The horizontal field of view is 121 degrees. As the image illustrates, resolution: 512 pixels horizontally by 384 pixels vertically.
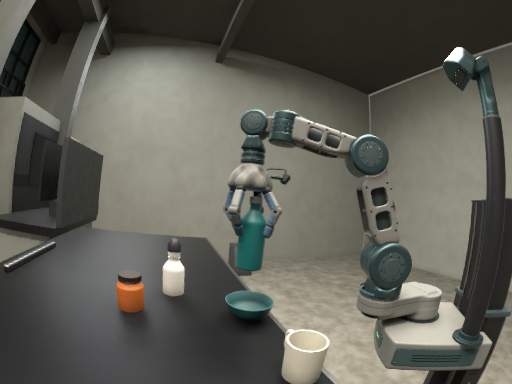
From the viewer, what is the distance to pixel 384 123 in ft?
17.465

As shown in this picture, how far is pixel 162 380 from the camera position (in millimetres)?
299

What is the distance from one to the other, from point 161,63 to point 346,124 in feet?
14.024

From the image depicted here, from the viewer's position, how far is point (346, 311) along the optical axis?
7.665 ft

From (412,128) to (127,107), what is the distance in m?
5.847

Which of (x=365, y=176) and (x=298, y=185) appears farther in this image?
(x=298, y=185)

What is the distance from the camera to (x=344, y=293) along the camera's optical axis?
2899 mm

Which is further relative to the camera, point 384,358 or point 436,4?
point 436,4

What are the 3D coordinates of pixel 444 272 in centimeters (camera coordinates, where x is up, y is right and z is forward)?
(-153.5, 359.4, 344.4)

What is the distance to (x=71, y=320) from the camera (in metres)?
0.386

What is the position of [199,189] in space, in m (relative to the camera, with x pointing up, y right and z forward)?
(0.044, -0.997, 4.185)

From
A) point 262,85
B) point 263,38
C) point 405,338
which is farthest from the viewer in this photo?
point 262,85

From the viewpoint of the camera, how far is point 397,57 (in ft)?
12.147

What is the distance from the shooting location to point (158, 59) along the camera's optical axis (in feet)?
12.657

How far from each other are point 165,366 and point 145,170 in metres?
3.980

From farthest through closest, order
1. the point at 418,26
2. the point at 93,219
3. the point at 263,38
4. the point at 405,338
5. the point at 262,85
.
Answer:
1. the point at 262,85
2. the point at 263,38
3. the point at 418,26
4. the point at 93,219
5. the point at 405,338

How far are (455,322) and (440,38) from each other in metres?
4.617

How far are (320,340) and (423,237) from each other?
16.404 ft

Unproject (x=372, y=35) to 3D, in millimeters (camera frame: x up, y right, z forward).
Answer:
(2749, 2046, 3278)

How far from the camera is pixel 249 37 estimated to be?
3.934 m

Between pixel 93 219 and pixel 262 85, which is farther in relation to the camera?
pixel 262 85

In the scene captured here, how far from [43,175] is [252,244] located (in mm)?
1712

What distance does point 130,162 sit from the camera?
375.8 centimetres
